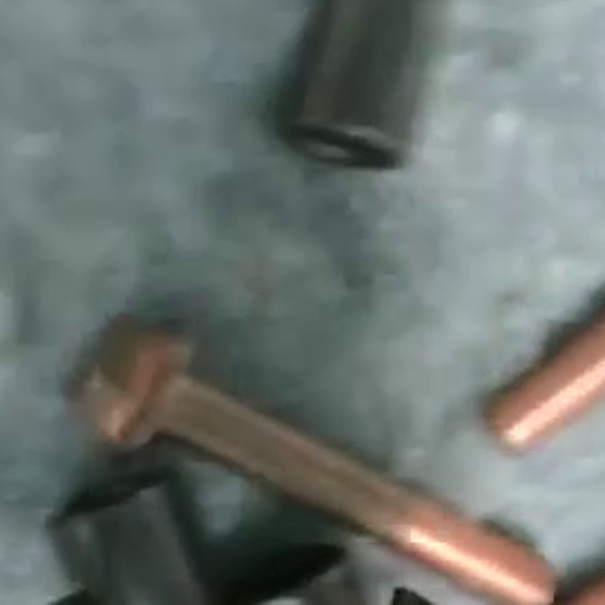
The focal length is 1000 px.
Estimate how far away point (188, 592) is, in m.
0.126
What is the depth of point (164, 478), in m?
0.128
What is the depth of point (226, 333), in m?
0.137
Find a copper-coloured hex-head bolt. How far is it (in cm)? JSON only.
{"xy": [132, 391], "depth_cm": 12.4}
